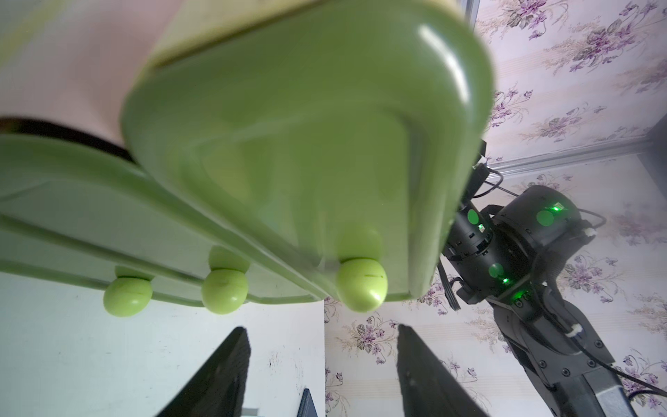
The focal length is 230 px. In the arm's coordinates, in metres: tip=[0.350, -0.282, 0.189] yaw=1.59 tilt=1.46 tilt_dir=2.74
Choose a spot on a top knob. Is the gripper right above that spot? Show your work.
Top knob: at (360, 285)
Going straight down, the gripper lands at: (29, 356)
Offset right in the image: about -0.007 m (as if seen from straight overhead; perspective puts the point's pixel right of the landing spot)
Offset up in the image: about 0.017 m
Image right, in the arm's axes = (cos(yaw), sin(yaw)) = (cos(1.59), sin(1.59)) = (-0.019, 1.000)
Image up, in the arm's axes = (-sin(yaw), cos(yaw)) = (-1.000, -0.019)
Move = offset right * image right + offset up * image up = -0.007 * (-0.019, 1.000) + 0.017 * (-1.000, -0.019) = (-0.017, -0.007) m
Goal = tip + move = (0.350, -0.282) + (-0.017, -0.007) = (0.333, -0.289) m
Distance to move = sqrt((-0.017)^2 + (-0.007)^2) = 0.018 m
Lined up (within 0.02 m)? 0.018 < 0.02, so yes
